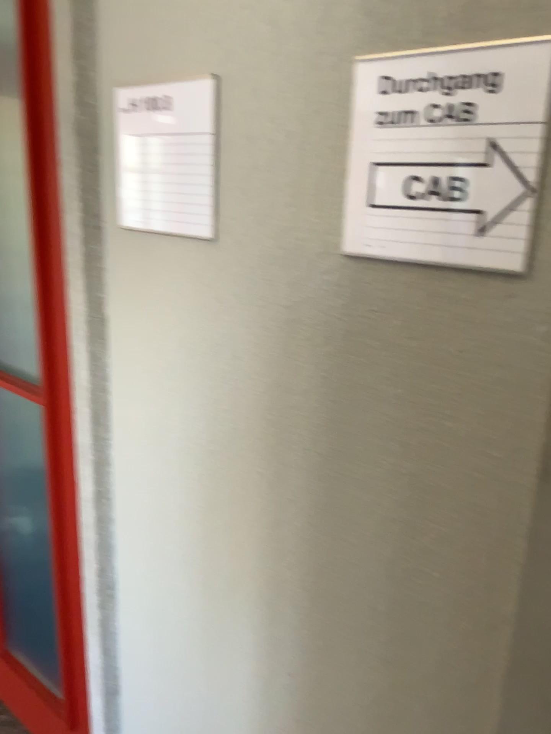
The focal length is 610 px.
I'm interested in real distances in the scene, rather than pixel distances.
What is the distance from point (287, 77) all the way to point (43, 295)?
2.27 feet

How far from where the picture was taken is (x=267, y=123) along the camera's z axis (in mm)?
770

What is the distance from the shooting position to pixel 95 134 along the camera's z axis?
0.98m

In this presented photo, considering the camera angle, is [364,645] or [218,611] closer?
[364,645]

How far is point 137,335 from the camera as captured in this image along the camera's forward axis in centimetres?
101

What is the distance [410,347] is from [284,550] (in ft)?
1.25

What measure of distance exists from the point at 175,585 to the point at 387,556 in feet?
1.60

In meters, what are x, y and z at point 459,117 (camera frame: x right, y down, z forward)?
(0.19, -0.24, 0.61)

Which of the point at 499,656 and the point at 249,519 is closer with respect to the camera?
the point at 499,656

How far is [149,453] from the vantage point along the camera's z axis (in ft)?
3.48

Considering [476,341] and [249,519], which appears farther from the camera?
[249,519]

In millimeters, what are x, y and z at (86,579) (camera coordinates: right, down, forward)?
(-379, 443, 1225)

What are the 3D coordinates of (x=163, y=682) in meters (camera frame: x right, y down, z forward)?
(-0.21, 0.62, 1.16)

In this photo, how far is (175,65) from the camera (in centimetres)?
86

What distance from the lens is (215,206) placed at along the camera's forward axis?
85 centimetres

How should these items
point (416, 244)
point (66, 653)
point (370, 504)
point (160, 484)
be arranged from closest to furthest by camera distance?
point (416, 244)
point (370, 504)
point (160, 484)
point (66, 653)

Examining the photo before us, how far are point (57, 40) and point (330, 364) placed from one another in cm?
68

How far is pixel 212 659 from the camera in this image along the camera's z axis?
1056 mm

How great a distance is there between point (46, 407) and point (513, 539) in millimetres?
952

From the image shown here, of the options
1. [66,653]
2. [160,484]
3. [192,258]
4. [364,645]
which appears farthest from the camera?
[66,653]

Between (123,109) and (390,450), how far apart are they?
66cm

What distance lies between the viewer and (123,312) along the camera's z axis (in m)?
1.02

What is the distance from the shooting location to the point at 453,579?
713 mm
